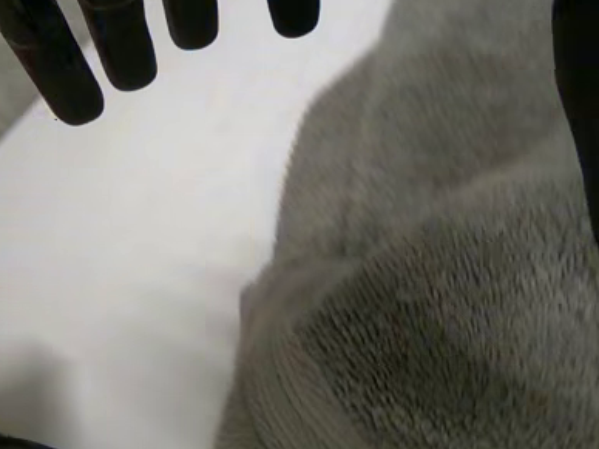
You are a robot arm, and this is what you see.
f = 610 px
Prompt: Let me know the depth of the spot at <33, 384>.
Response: The z-distance from the camera to the spot at <33, 384> is 0.338 m.

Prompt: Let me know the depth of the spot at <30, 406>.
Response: The z-distance from the camera to the spot at <30, 406> is 0.327 m.

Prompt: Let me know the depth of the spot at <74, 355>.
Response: The z-distance from the camera to the spot at <74, 355> is 0.338 m.

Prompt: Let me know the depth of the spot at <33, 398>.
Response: The z-distance from the camera to the spot at <33, 398> is 0.329 m.

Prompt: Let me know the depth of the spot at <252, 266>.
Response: The z-distance from the camera to the spot at <252, 266> is 0.321 m.

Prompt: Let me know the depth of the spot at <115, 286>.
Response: The z-distance from the camera to the spot at <115, 286> is 0.363 m.

